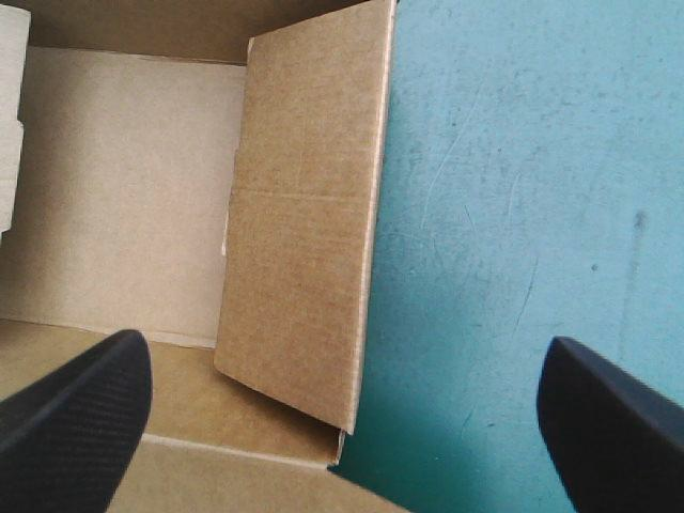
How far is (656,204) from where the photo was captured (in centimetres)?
30.6

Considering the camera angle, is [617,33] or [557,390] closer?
[557,390]

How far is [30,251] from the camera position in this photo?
338mm

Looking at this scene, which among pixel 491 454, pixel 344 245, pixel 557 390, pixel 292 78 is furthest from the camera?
pixel 491 454

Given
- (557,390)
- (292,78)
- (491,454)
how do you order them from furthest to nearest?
(491,454)
(292,78)
(557,390)

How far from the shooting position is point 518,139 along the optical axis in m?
0.318

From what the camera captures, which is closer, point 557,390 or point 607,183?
point 557,390

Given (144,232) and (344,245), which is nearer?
(344,245)

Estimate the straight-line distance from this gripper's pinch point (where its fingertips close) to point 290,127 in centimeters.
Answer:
14.0

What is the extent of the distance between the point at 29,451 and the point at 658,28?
0.369 meters

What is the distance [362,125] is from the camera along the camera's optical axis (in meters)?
0.205

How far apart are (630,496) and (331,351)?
127 mm

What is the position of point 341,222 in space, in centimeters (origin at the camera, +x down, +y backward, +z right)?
(-0.3, -20.7, 0.0)

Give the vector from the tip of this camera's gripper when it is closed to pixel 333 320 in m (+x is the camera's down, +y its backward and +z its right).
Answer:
(0.002, -0.083, -0.004)

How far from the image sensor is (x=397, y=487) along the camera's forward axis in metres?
0.306

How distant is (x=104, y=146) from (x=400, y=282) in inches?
8.14

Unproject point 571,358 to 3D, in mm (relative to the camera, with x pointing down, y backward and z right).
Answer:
(26, -107, 47)

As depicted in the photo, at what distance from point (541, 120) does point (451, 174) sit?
0.203 feet

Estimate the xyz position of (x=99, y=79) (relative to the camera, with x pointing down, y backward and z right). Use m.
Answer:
(-0.098, -0.343, -0.155)

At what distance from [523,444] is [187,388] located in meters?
0.188

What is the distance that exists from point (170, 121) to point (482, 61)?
7.86 inches

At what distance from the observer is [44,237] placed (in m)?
0.338

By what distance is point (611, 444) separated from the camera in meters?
0.094

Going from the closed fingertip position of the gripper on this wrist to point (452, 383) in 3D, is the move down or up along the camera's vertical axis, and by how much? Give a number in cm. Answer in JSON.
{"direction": "down", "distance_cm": 5.6}

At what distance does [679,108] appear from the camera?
31.1cm

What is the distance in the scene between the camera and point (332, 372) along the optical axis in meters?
0.203

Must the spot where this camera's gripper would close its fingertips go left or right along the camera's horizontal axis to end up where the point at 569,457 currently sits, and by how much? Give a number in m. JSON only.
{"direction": "right", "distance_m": 0.045}
